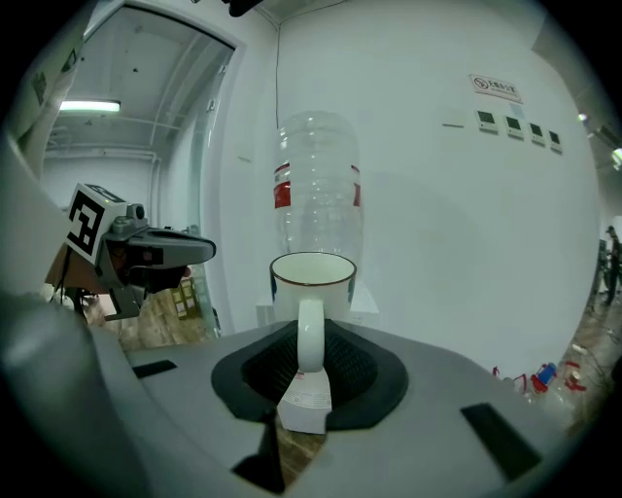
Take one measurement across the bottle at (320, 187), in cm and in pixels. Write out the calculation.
Actual span ~ 20.9 cm
Edge pixels: (274, 187), (360, 187)
Apparent span = 360 - 274 = 86 px
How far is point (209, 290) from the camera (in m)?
0.659
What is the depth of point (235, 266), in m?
0.761
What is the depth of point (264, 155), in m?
0.731
